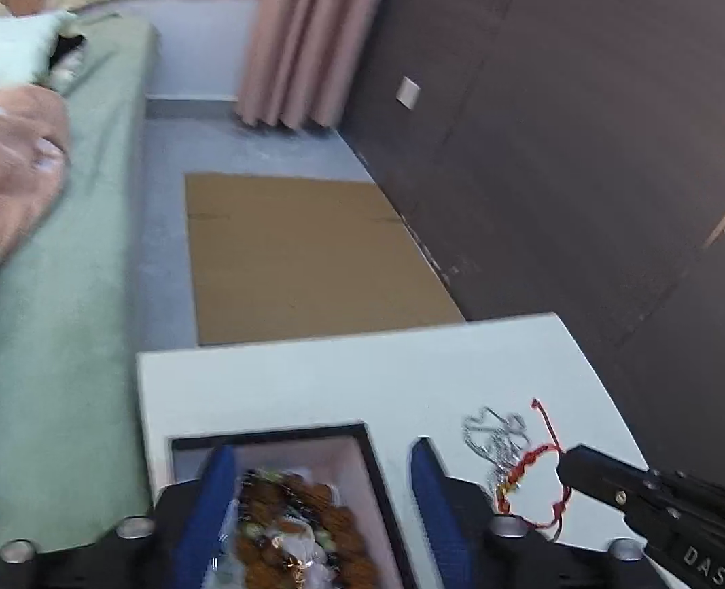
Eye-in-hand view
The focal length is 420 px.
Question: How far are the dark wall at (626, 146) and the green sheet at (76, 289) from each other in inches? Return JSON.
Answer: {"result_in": 35.9}

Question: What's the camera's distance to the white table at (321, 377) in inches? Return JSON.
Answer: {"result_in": 11.9}

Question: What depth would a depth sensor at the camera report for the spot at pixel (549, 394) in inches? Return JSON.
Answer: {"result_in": 14.7}

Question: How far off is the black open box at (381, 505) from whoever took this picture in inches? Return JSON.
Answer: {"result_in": 7.7}

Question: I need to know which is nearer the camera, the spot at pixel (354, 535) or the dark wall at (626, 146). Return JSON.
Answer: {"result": "spot at pixel (354, 535)"}

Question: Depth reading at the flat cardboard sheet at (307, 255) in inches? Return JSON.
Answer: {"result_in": 44.0}

